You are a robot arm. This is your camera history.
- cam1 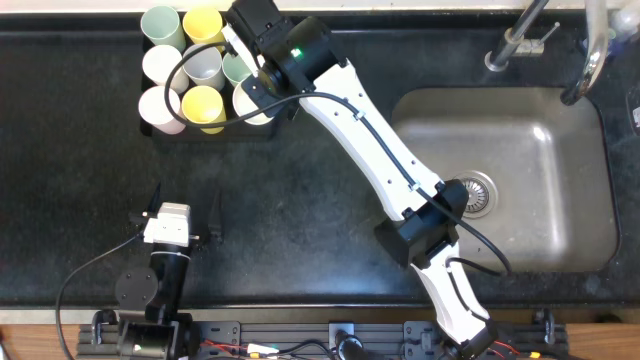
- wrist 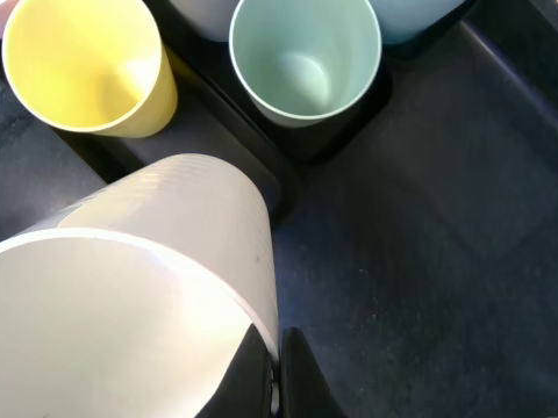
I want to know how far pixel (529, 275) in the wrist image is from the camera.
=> approximately 27.6 cm
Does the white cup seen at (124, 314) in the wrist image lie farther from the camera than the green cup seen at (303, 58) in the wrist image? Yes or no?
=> no
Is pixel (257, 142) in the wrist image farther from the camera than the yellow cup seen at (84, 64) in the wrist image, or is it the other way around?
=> pixel (257, 142) in the wrist image
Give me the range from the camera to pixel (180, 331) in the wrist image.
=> approximately 12.5 cm
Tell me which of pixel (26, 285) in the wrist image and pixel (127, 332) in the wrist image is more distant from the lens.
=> pixel (127, 332) in the wrist image
